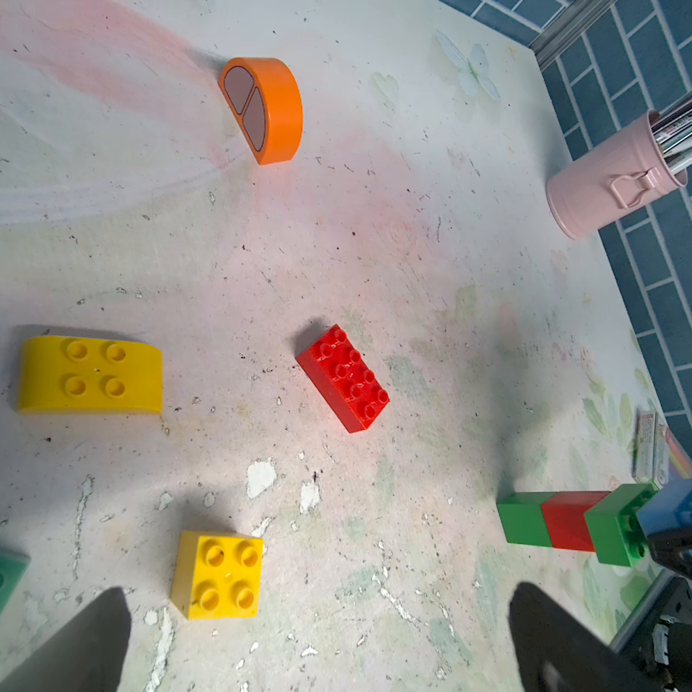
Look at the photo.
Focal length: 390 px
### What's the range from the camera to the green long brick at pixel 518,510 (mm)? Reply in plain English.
I'd estimate 315 millimetres.

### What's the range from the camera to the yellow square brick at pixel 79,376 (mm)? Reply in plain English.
I'd estimate 179 millimetres.

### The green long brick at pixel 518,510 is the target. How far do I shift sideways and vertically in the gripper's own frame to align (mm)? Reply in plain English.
The alignment correction needed for the green long brick at pixel 518,510 in gripper coordinates is 161 millimetres to the right and 149 millimetres down.

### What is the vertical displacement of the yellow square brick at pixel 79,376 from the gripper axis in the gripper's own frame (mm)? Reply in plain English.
It's 5 millimetres up.

